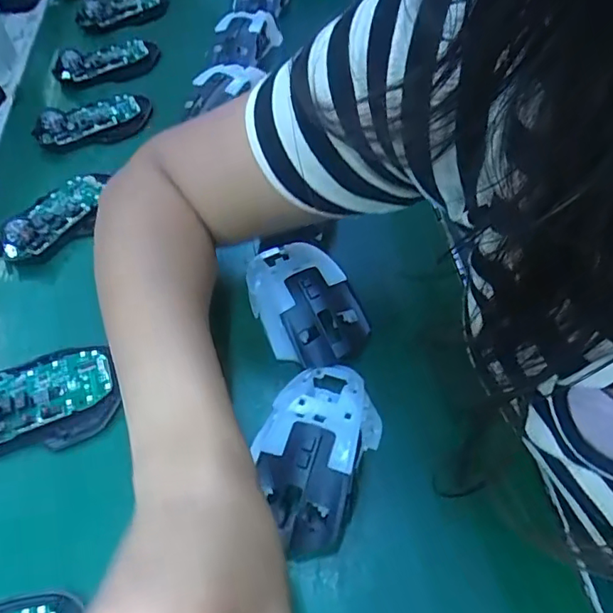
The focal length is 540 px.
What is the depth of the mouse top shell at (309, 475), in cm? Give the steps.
Edge pixels: (356, 372), (285, 554)
Real size ≈ 11.6 cm
Apparent size = √((356 − 285)² + (554 − 372)²) = 195 px
Depth = focal length × real size ÷ apparent size = 540 × 11.6 ÷ 195 = 32.1 cm
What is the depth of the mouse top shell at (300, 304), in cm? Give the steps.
Edge pixels: (276, 247), (333, 365)
Real size ≈ 9.1 cm
Apparent size = √((333 − 276)² + (365 − 247)²) = 131 px
Depth = focal length × real size ÷ apparent size = 540 × 9.1 ÷ 131 = 37.5 cm
